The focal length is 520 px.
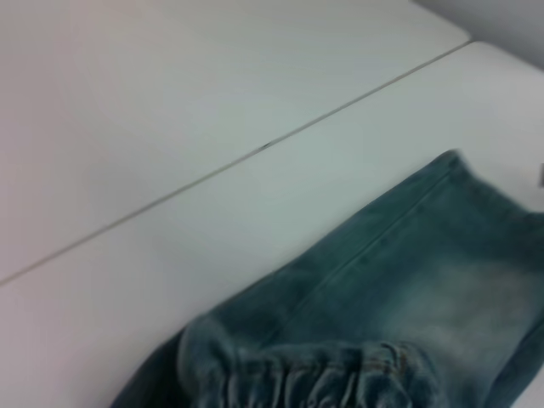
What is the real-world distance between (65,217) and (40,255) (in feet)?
0.134

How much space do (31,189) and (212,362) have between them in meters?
0.218

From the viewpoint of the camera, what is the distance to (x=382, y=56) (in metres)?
0.699

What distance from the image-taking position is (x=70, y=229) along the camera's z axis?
1.355 ft

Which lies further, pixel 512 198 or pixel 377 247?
pixel 512 198

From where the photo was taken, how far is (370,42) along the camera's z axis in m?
0.721

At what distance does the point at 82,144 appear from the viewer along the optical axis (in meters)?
0.483

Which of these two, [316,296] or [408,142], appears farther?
[408,142]

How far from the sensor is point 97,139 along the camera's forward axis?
0.490 meters

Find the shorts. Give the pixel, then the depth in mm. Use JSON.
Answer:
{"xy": [399, 281], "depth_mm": 427}

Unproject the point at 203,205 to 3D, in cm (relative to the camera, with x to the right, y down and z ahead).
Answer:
(-5.5, -0.1, 45.7)

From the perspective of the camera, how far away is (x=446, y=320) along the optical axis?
406 mm

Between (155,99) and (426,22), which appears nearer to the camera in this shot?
(155,99)

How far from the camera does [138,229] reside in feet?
1.399

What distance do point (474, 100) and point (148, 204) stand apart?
0.443 metres

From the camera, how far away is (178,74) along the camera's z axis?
589 millimetres

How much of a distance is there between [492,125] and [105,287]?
0.485 meters

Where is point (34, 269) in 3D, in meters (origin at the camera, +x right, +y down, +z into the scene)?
(-0.170, 0.047, 0.383)
